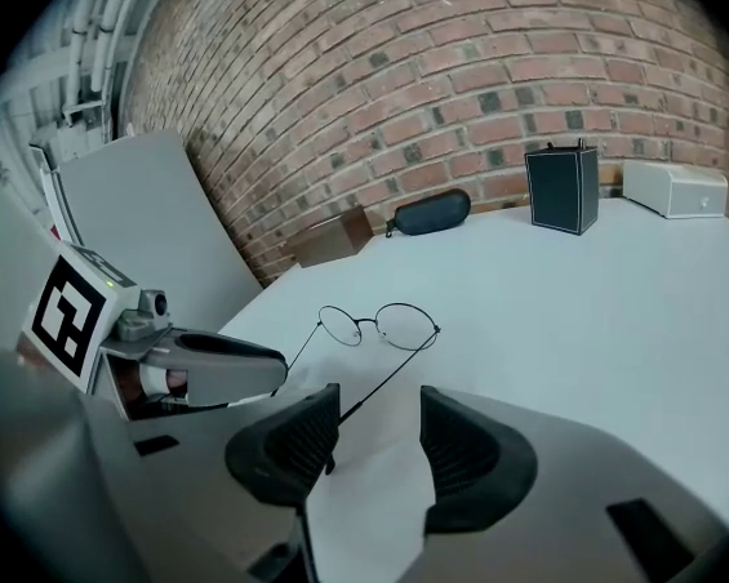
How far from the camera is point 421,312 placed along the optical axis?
0.216 metres

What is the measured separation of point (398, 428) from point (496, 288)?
0.574 feet

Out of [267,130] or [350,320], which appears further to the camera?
[267,130]

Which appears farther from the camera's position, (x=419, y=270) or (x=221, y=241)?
(x=221, y=241)

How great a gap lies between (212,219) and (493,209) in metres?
0.951

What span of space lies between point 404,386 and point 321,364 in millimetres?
104

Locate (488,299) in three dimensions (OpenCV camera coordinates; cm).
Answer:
(13.1, 0.9, 18.4)

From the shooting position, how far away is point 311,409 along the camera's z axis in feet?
0.275

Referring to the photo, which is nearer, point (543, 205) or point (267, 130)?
point (543, 205)

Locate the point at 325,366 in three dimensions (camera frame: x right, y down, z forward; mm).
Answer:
(-44, 85, 211)

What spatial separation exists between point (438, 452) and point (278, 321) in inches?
13.33

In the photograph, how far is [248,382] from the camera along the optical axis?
0.124 meters

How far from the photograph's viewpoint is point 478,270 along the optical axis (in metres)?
0.229

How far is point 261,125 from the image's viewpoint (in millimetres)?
449

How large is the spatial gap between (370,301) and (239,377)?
192 mm

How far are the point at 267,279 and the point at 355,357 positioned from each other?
85.3 centimetres

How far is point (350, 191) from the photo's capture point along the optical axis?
0.495 m

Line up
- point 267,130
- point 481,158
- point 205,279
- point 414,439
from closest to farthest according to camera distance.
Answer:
point 414,439, point 481,158, point 267,130, point 205,279

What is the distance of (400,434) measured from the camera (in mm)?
123

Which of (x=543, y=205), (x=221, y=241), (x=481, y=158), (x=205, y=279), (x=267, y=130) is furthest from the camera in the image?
(x=221, y=241)

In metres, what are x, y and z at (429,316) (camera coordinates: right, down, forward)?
(0.070, 0.028, 0.205)

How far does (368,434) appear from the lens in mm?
132

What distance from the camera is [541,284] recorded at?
6.40 inches
